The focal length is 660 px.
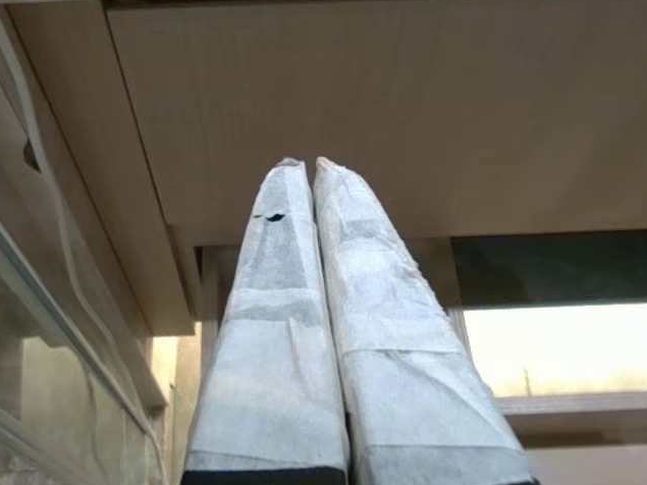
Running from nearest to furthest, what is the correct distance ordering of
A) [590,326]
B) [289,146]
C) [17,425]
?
[17,425], [289,146], [590,326]

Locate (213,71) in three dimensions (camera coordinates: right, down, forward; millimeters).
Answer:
(-73, -113, 432)

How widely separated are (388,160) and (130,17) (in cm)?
24.6

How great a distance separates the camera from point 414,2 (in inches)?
15.65

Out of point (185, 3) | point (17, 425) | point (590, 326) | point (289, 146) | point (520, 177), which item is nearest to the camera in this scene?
point (185, 3)

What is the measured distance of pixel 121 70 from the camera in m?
0.426

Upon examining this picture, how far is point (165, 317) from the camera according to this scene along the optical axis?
0.789m

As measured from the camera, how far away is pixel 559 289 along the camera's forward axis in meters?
0.900

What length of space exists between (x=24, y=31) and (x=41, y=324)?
245 mm

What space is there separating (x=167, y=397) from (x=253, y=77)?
24.17 inches

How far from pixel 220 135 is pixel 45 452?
11.03 inches

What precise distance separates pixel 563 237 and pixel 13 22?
0.756 metres

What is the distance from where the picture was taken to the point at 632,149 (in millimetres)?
572

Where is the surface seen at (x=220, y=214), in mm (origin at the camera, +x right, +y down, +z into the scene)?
(-95, -26, 605)

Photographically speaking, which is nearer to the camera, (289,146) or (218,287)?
(289,146)

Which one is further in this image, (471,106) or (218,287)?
(218,287)

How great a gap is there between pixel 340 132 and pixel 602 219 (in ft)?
1.053

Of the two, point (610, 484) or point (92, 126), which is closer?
point (92, 126)

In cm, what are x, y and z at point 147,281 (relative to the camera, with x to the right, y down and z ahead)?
(-19.3, 4.3, 71.3)

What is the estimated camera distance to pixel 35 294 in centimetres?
51.1

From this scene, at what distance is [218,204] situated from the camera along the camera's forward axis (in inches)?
23.04

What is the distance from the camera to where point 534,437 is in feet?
2.515

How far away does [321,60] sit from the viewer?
1.427ft
